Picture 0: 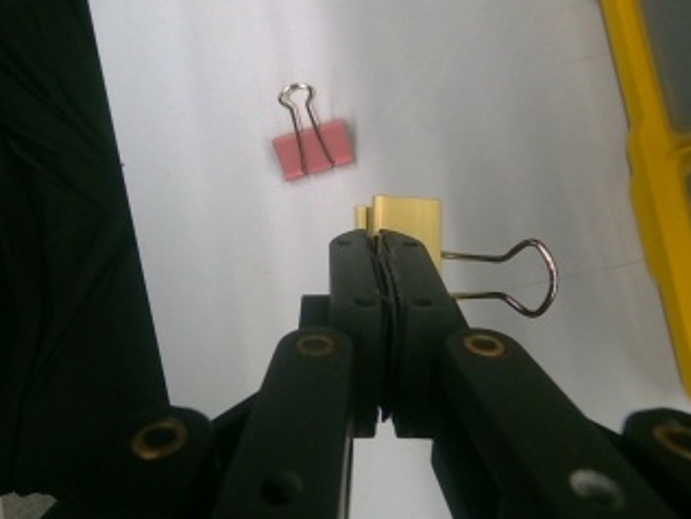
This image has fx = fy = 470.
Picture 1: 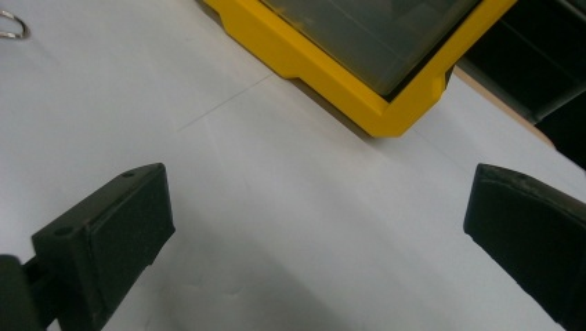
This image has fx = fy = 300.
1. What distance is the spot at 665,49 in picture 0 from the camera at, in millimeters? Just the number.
227
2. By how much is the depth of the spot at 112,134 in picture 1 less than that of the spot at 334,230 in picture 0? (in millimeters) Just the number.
159
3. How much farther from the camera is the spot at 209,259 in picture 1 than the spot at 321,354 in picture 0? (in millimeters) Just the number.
37
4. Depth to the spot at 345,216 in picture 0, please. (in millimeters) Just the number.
282
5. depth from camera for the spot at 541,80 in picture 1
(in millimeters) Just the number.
1199
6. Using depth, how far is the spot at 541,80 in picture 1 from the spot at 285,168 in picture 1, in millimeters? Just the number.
1495
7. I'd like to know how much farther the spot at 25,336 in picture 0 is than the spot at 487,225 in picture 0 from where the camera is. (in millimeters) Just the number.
75
